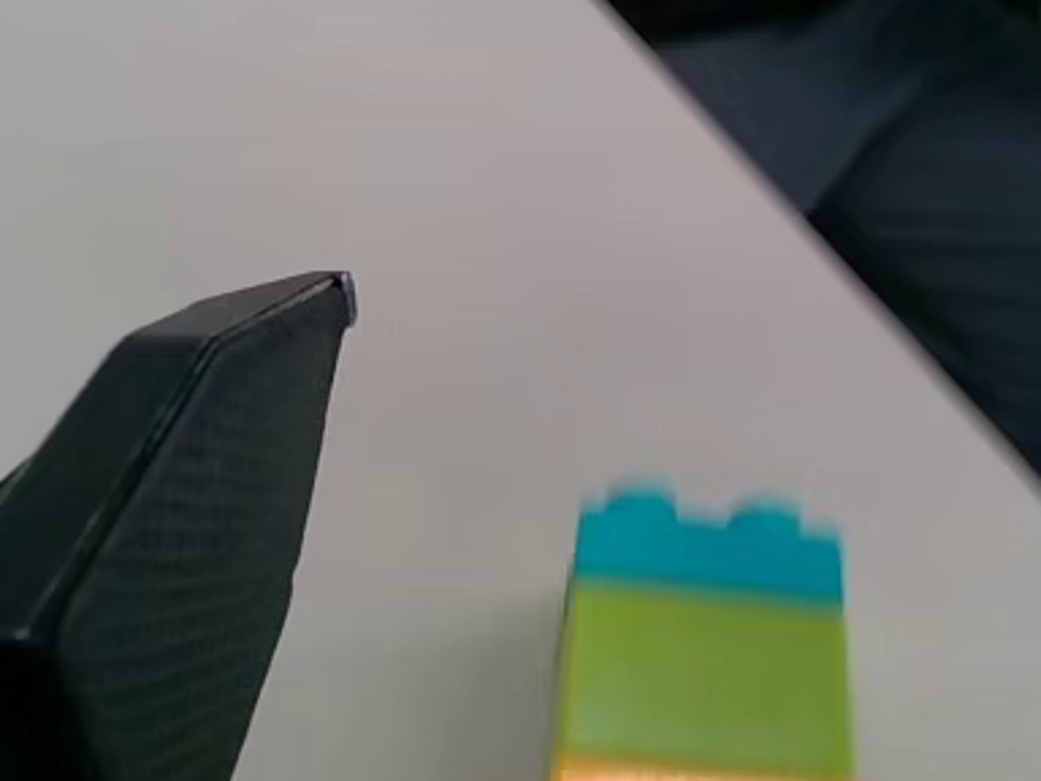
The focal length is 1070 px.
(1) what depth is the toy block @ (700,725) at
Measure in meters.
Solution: 0.111 m.
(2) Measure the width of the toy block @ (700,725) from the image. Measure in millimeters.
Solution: 17 mm.
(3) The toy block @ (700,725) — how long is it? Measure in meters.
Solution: 0.031 m.
